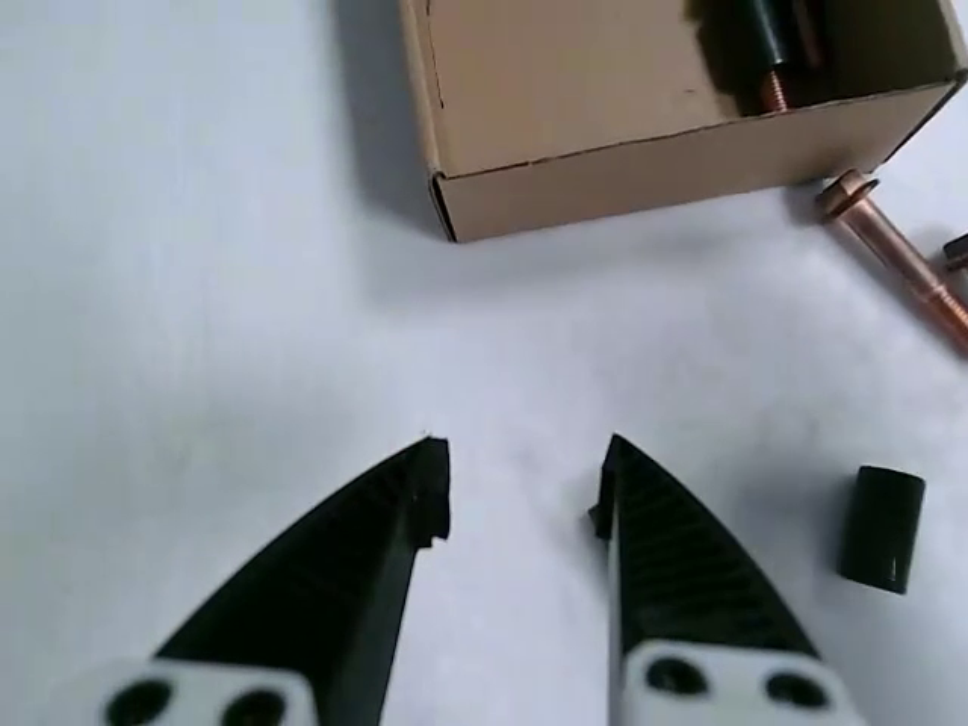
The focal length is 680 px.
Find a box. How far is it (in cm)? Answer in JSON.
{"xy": [636, 168], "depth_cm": 20.6}
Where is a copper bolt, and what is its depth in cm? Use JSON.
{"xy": [893, 257], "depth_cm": 22.0}
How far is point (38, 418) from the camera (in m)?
0.242
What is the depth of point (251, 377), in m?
0.239
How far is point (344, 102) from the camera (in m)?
0.262
